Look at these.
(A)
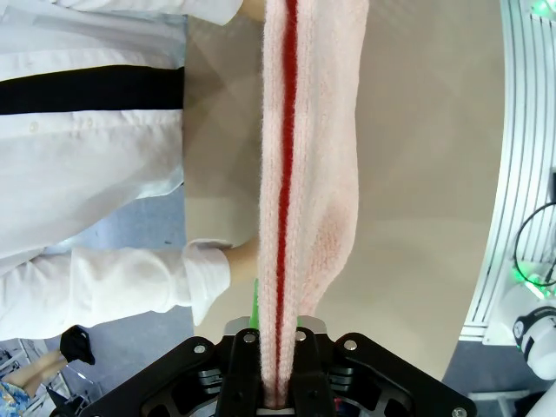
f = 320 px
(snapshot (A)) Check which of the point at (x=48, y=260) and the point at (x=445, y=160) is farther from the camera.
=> The point at (x=445, y=160) is further away.
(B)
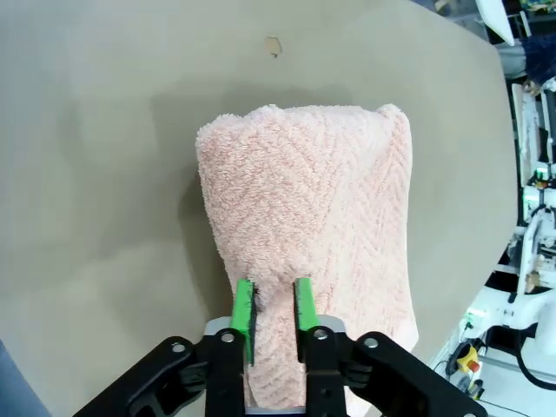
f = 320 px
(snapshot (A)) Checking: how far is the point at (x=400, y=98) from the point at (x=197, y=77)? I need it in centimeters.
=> I get 37.5cm.
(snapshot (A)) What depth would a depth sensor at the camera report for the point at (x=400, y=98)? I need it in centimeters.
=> About 47.0cm from the camera.
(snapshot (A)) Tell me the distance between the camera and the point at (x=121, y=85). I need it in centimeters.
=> The depth is 41.9cm.
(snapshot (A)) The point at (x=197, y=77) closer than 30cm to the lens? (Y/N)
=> N
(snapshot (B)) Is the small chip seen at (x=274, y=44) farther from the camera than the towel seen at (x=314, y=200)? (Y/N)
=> Y
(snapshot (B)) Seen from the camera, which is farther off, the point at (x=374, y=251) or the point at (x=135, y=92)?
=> My answer is the point at (x=374, y=251).
